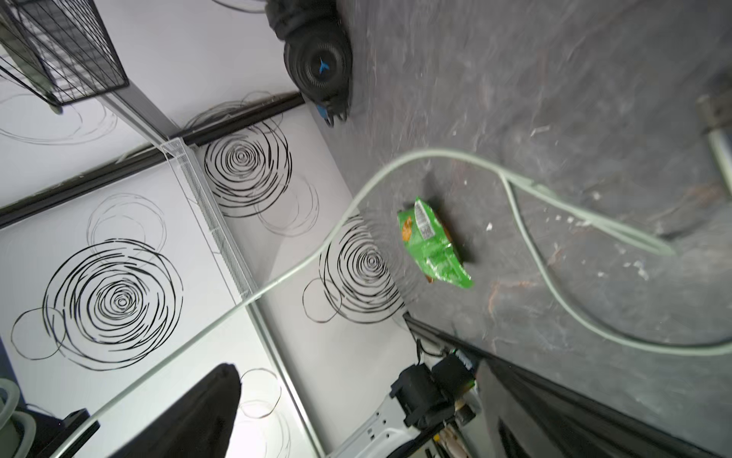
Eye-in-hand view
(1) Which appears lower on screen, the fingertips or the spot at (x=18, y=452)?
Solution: In the frame, the spot at (x=18, y=452) appears lower than the fingertips.
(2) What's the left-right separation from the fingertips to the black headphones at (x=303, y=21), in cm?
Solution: It's 6.9 cm to the left.
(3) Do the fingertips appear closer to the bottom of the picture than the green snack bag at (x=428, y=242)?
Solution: Yes.
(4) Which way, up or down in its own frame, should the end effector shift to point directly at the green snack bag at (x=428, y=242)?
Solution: Move down.
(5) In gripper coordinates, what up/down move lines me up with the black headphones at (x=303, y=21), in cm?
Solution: Go 16.6 cm up.
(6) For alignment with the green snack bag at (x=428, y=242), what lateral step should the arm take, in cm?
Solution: 9.9 cm to the right, more or less.
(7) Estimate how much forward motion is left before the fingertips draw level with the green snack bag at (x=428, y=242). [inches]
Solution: Something like 9.4 in.
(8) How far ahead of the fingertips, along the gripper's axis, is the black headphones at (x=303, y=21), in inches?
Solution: Around 14.6 in forward.
